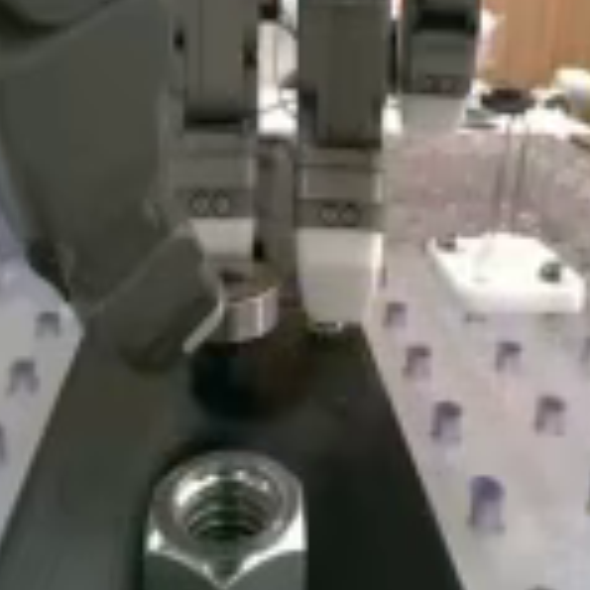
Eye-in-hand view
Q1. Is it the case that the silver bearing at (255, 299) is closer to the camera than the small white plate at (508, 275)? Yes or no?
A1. yes

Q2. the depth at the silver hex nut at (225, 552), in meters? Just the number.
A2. 0.077

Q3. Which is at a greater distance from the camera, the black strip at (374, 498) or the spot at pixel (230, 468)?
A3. black strip at (374, 498)

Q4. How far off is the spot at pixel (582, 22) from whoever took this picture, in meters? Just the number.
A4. 2.589

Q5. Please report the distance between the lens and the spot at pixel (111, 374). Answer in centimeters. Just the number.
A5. 14.5

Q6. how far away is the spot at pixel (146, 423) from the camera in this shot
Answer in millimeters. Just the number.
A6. 130

